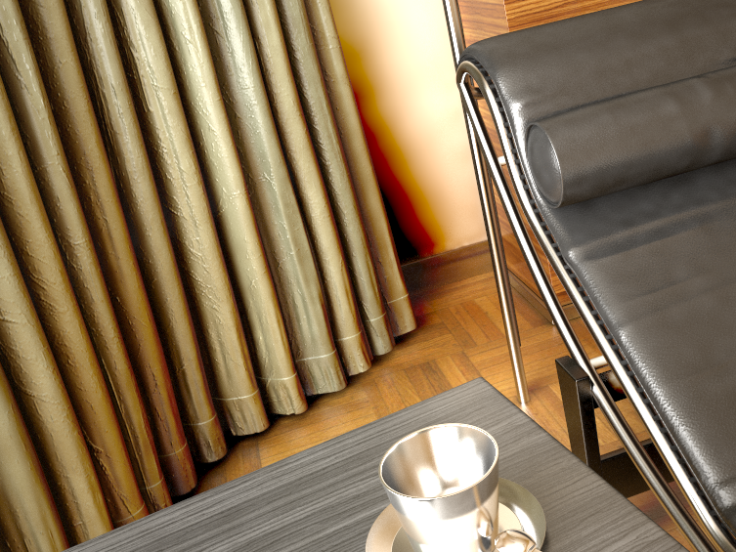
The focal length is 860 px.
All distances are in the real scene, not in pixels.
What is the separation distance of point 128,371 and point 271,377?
420 millimetres

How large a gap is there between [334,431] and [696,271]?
0.98m

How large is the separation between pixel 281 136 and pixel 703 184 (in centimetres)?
95

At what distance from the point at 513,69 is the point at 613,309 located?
410 millimetres

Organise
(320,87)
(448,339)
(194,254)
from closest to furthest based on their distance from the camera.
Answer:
(194,254)
(320,87)
(448,339)

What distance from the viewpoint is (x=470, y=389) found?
95 cm

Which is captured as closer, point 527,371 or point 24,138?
point 24,138

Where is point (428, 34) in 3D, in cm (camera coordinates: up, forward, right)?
(65, 227, 16)

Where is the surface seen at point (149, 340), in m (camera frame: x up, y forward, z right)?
(-0.12, 1.70, -0.42)

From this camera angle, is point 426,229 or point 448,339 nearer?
point 448,339

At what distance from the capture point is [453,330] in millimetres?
2245

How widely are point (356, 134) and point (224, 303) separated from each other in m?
0.53

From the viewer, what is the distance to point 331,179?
201 centimetres

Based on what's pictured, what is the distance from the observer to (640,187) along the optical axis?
128cm

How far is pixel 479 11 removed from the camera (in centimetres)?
202

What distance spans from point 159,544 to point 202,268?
1030 mm

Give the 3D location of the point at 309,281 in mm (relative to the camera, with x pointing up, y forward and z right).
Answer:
(-12, 1969, -131)

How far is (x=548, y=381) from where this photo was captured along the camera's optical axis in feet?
6.29

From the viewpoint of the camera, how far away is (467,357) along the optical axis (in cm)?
210

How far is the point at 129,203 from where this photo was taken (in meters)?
1.68

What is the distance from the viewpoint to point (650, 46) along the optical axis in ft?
4.35

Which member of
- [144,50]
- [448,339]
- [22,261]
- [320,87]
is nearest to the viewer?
[22,261]

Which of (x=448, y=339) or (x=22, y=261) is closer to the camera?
(x=22, y=261)
